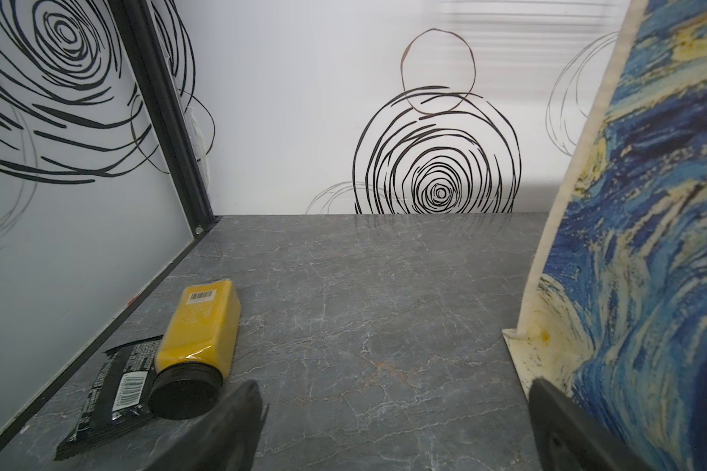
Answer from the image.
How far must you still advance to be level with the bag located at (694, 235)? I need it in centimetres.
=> Looks like 4.3cm.
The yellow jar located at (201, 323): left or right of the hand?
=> Left.
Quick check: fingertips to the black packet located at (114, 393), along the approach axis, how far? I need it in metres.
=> It's 0.072m.
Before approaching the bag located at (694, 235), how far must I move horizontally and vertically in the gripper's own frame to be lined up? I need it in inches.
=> The gripper should go 5.0in right and 1.3in up.
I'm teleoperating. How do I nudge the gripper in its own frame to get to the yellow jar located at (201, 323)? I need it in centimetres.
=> You'd move 15.9cm left, 8.3cm down and 11.3cm forward.
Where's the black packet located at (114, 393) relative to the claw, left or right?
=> The answer is left.
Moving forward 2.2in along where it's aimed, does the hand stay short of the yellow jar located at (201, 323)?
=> yes
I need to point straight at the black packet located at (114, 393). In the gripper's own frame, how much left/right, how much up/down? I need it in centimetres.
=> Shift 20.5cm left and 10.6cm down.
